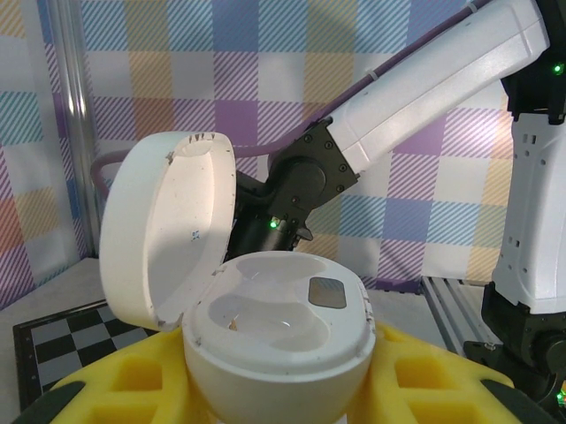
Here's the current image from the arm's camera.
40 mm — is the white oval charging case at (279, 345) closer than that to the camera?
(A) No
(B) Yes
A

I wonder if point (410, 355) is further away from the camera than point (419, 74).
(A) Yes
(B) No
B

Let me check the distance from the white oval charging case at (279, 345) to point (408, 218).
(A) 174 mm
(B) 1354 mm
(C) 345 mm
(D) 683 mm
D

For this image, is the camera closer to point (90, 374) or not, when compared with point (408, 218)?
(A) Yes
(B) No
A

Please tell me the depth of point (266, 49) as seen from the camera.
(A) 645 mm
(B) 1272 mm
A

How much further from the lens than point (518, 85) is point (488, 151)?
(A) 319 mm
(B) 646 mm
A

If you measured straight from point (90, 374) to point (419, 74) with a ruler, what would you get?
(A) 191 mm
(B) 86 mm
(C) 286 mm
(D) 128 mm
C

